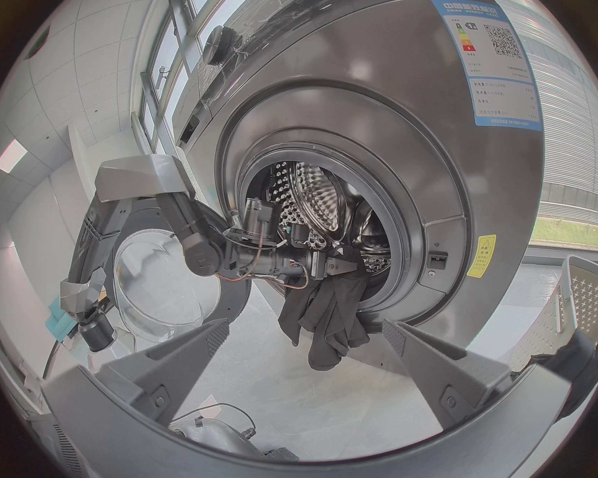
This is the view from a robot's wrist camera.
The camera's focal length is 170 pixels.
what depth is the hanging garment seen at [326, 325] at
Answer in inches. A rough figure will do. Roughly 11 inches.
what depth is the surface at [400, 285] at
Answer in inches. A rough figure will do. Roughly 8 inches.
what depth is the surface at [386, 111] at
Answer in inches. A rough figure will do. Roughly 4 inches.
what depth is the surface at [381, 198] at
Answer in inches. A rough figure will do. Roughly 6 inches.
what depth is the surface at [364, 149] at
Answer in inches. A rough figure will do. Roughly 5 inches.
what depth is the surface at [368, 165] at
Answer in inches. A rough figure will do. Roughly 6 inches.
